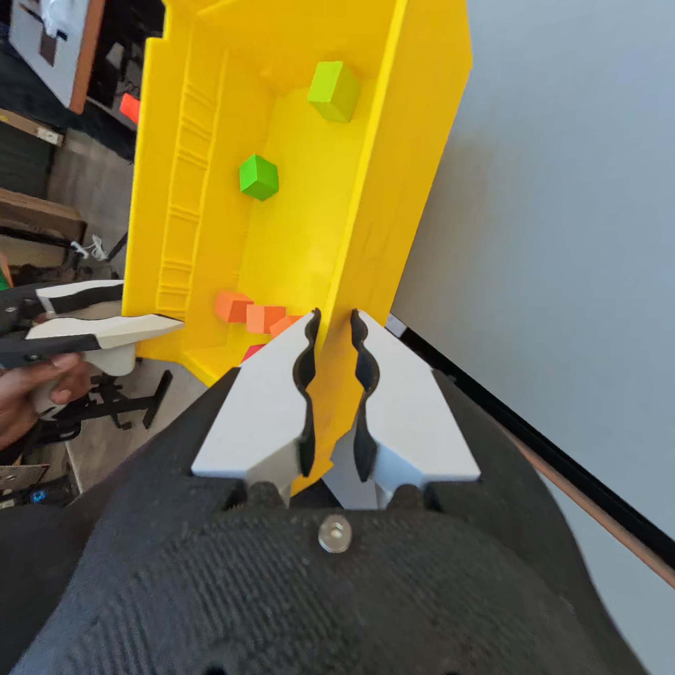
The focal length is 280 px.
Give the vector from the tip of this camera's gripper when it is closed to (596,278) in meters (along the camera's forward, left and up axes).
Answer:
(0.022, -0.160, 0.022)

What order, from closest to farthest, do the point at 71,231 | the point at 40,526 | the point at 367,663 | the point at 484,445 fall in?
the point at 367,663
the point at 484,445
the point at 40,526
the point at 71,231

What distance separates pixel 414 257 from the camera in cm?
23.9

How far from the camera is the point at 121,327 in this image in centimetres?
23.4

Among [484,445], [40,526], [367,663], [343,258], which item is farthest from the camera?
[40,526]

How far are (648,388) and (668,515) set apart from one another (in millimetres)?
70

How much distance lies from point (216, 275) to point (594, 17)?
335mm

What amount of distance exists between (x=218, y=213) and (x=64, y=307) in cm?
16.2

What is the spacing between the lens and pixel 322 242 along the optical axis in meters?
0.239

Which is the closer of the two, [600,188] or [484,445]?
[484,445]

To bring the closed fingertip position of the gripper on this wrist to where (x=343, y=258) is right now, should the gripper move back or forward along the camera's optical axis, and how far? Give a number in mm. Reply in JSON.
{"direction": "back", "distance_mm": 21}

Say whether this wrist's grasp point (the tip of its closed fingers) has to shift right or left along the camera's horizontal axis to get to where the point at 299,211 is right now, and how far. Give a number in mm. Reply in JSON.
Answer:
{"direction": "left", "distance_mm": 34}

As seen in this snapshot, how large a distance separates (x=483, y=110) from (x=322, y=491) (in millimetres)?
407

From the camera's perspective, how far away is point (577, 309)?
0.180m

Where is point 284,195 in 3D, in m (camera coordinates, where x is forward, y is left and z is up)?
(0.264, 0.050, 0.133)

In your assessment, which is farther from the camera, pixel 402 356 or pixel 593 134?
pixel 593 134

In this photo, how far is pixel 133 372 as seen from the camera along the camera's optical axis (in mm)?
2369

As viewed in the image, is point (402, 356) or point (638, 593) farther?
point (638, 593)

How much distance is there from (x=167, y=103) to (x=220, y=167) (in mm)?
53

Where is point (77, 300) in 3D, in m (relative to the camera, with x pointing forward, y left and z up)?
(0.261, 0.239, 0.034)

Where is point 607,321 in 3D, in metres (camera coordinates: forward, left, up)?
(0.172, -0.164, 0.010)

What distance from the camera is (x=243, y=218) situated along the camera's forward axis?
0.949ft

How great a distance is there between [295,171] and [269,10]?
9.5 centimetres

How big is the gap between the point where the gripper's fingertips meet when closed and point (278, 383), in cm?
7.3

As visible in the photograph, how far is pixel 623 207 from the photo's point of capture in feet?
0.552

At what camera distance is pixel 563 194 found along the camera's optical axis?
0.604ft

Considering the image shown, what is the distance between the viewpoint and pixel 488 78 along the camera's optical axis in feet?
0.684
